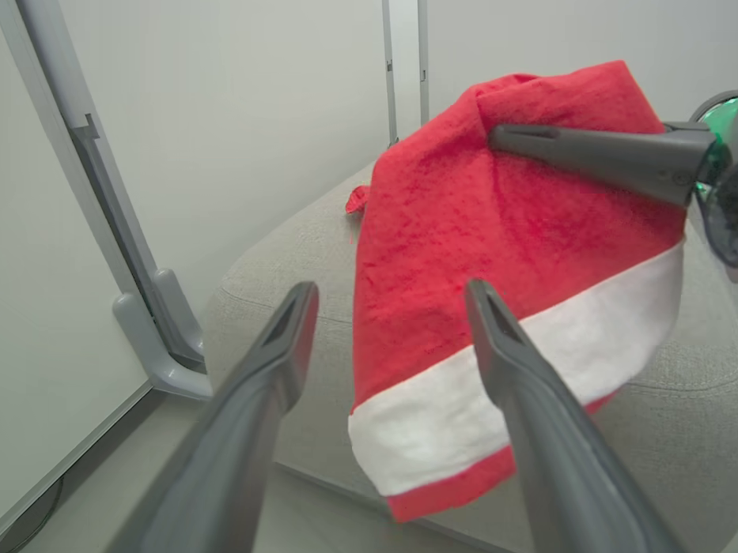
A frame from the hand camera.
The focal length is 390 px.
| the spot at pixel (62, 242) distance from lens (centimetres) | 54.8 |
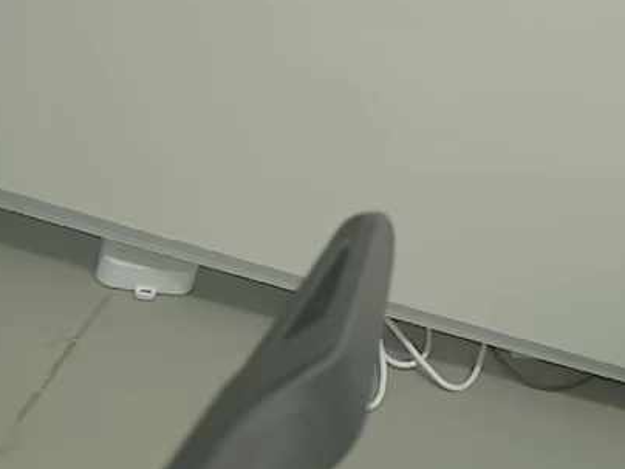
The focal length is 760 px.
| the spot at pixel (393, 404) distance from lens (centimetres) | 83.0 |
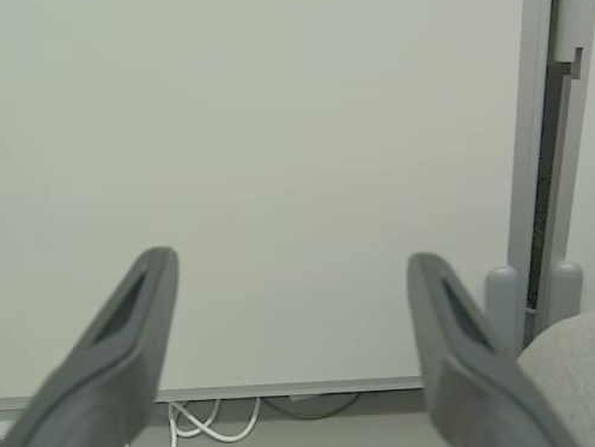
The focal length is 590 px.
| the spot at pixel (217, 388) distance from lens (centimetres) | 82.2 |
